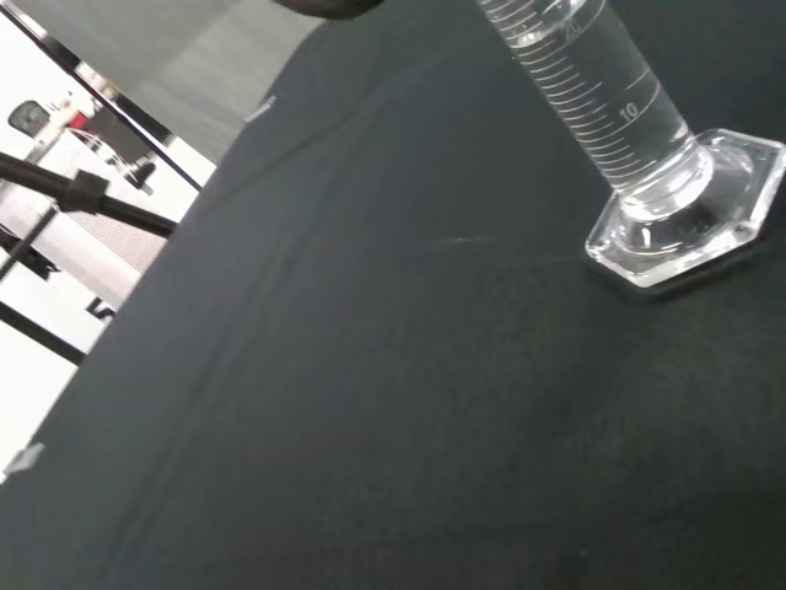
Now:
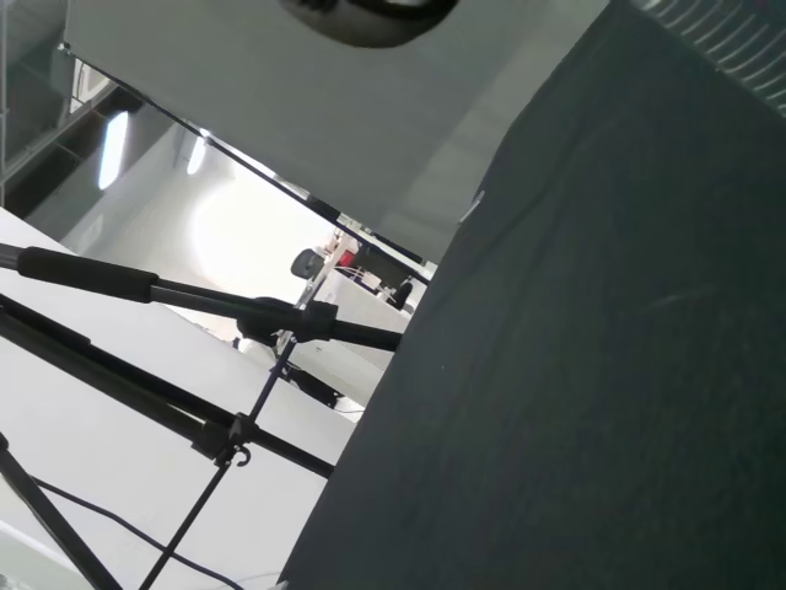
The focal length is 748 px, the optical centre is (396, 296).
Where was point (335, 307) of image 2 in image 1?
[106, 182]
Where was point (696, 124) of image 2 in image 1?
[488, 98]
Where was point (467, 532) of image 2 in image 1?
[265, 400]
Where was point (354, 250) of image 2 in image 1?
[87, 112]
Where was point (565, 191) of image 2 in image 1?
[365, 121]
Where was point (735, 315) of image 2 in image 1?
[504, 258]
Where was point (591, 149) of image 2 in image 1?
[392, 89]
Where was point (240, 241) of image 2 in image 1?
out of view
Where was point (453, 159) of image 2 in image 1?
[227, 44]
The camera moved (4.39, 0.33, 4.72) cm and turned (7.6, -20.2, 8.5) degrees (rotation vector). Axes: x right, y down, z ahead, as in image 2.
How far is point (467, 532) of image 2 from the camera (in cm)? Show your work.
Match in image 1: (265, 400)
Lens distortion: small
Corrected for the turn = (265, 400) rotated by (-7.6, 20.2, -8.5) degrees = (556, 504)
Shift in x = 556 − 467 = 89 px
Pixels from centre = 556 − 396 = 160 px
Depth = (focal length × move right − pixels from centre × move ahead) / shift = (748 × 4.39 − 160 × 4.72) / 89 = (3283.72 − 755.2) / 89 = 2528.52 / 89 = 28.4 cm
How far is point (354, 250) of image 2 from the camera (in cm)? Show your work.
Match in image 1: (87, 112)
Lens distortion: small
Corrected for the turn = (87, 112) rotated by (-7.6, 20.2, -8.5) degrees = (355, 249)
Shift in x = 355 − 354 = 1 px, too small to triangulate
Depth ≈ 662.2 cm
